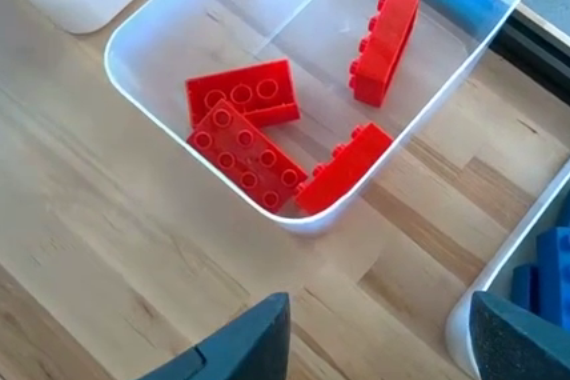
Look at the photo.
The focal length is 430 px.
[request] How wide is the red block at pixel (233, 146) where the fingers would close on it? (in cm)
[reply] To grasp the red block at pixel (233, 146), the gripper must open about 3.1 centimeters.
[request] Along the viewing direction, how far away is the red block at pixel (233, 146)? (in cm)
[reply] Relative to the camera, the red block at pixel (233, 146) sits at a depth of 24.2 centimeters.
[request] What's the biggest dimension of the red block at pixel (233, 146)? (in cm)
[reply] The longest measurement of the red block at pixel (233, 146) is around 6.4 centimeters.
